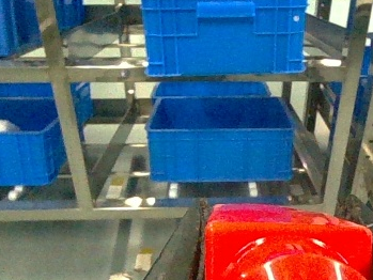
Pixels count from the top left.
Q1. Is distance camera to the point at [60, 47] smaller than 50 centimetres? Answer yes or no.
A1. No

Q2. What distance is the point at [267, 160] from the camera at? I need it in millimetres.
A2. Approx. 1231 millimetres

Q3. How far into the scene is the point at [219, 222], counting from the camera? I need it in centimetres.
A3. Approx. 8.1 centimetres

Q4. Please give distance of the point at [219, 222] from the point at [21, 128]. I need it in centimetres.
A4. Approx. 154.4 centimetres

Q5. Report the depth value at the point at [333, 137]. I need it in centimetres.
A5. Approx. 103.3 centimetres

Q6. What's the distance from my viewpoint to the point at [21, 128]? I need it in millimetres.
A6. Approx. 1520 millimetres

